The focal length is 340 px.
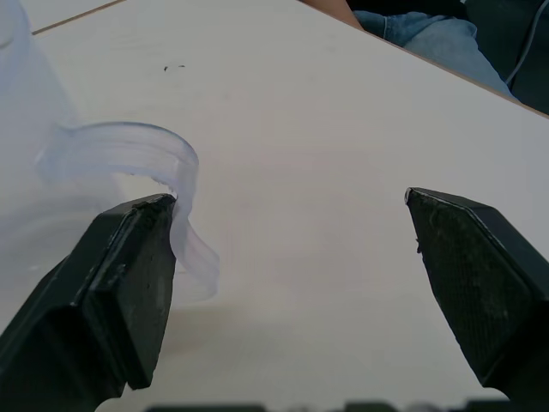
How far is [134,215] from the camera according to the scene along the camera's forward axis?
0.073 metres

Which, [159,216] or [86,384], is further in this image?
[159,216]

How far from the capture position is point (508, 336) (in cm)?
6.0

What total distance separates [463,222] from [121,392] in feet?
0.258

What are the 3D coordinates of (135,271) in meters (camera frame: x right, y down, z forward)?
(-0.027, 0.013, 0.065)

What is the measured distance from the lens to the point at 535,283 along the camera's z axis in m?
0.056

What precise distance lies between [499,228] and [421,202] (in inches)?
1.08

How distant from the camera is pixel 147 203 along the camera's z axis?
8.1 cm

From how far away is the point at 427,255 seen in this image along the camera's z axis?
0.292 feet

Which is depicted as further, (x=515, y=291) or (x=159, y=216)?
(x=159, y=216)

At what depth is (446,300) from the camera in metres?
0.079

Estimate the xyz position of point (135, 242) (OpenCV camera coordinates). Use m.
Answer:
(-0.028, 0.008, 0.068)

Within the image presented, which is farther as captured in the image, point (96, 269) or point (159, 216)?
point (159, 216)

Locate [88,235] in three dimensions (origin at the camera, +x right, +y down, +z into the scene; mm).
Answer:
(-37, 6, 67)

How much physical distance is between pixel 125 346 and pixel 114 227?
0.023m

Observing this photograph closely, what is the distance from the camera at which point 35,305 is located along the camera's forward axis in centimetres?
5.5

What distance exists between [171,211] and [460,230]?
72 millimetres

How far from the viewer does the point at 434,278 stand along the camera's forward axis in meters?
0.085

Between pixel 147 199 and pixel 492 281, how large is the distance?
0.079 meters

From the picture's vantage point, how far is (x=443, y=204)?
81mm
